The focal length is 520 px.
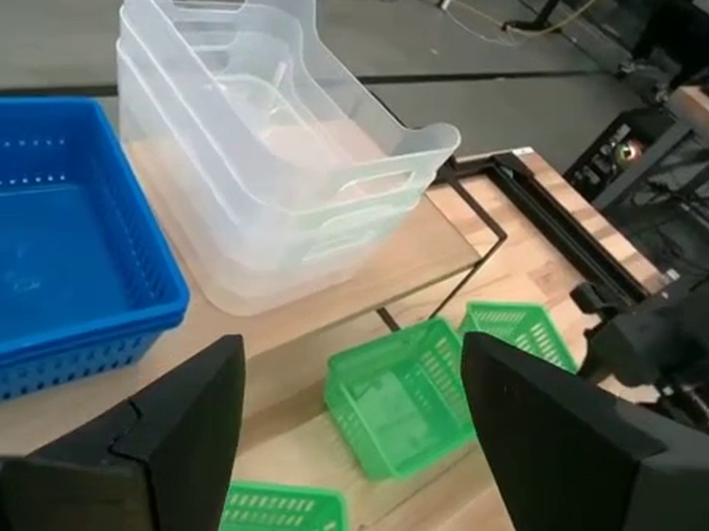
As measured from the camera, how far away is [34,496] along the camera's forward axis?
0.036 meters

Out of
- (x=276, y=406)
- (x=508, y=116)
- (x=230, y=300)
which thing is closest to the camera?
(x=230, y=300)

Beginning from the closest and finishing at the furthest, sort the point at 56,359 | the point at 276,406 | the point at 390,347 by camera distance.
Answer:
the point at 56,359 → the point at 276,406 → the point at 390,347

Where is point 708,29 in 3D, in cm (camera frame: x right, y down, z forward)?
(257.2, -173.2, 399.8)

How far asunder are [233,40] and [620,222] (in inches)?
100.53

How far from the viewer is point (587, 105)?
404.5 centimetres

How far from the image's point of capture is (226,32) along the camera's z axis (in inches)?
13.93

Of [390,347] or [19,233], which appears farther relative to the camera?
[390,347]

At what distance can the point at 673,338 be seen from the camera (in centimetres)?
40.1

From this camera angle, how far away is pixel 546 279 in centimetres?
76.0

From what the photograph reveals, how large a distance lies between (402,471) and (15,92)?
193.6 centimetres

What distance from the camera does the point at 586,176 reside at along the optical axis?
9.238 ft

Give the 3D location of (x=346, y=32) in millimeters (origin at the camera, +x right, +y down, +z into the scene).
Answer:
(-56, -1417, 3127)

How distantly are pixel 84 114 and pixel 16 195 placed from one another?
0.211 feet

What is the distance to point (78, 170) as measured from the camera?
0.301 metres

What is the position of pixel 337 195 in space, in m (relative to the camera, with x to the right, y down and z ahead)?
(-0.009, -0.034, 0.254)

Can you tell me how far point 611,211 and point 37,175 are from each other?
2.569 meters

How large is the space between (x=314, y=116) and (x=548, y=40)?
4989 millimetres

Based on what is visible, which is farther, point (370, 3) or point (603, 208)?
point (370, 3)

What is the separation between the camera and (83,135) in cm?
28.8

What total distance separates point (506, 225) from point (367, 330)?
1.179ft

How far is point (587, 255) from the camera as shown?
32.48 inches

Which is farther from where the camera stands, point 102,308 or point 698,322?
point 698,322
